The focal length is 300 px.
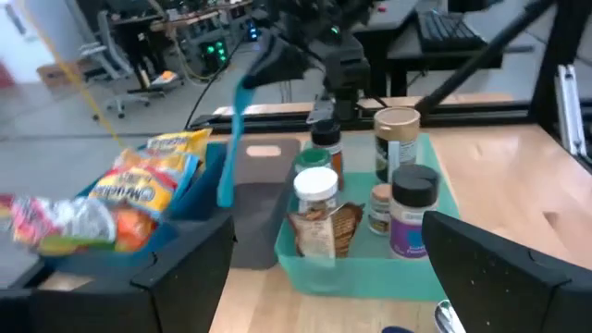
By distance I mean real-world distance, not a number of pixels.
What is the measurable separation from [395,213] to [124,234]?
339 millimetres

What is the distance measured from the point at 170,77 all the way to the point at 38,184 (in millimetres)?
2385

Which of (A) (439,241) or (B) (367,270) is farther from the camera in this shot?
(B) (367,270)

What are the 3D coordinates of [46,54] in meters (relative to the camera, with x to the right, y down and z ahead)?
(-4.185, -1.922, 4.930)

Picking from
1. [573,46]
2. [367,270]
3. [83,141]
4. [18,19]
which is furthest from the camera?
[18,19]

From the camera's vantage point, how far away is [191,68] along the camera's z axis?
452.1 centimetres

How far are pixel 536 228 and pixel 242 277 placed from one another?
354 millimetres

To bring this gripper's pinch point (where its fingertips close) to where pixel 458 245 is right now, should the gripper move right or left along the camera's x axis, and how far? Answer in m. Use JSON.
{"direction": "right", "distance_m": 0.036}

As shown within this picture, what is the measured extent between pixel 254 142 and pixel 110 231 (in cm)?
23.3

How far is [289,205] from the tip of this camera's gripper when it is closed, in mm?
237

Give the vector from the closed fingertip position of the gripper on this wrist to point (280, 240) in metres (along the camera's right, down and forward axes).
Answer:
(-0.028, 0.053, 0.193)

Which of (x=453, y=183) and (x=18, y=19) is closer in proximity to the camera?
(x=453, y=183)

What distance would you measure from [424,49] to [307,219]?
75.7 cm

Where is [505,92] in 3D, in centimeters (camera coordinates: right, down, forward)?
(46.4, -17.2, 66.4)

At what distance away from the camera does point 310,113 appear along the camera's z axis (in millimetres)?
686

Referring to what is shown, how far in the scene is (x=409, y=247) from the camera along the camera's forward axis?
1.005 feet

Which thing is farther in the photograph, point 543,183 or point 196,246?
point 543,183

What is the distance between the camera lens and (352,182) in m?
0.476

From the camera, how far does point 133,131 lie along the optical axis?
317.4cm

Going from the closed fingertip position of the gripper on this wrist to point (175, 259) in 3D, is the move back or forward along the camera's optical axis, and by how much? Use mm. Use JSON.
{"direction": "back", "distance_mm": 39}

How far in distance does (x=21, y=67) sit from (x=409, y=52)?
6439mm

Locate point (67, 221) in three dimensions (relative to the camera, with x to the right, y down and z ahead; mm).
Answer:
(-252, 57, 323)

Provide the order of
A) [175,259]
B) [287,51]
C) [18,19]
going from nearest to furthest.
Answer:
[175,259] → [287,51] → [18,19]

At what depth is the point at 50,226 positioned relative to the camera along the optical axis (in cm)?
30.9

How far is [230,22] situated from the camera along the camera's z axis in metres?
4.939

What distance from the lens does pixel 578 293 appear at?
2.10 inches

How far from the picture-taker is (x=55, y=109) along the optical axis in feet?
14.201
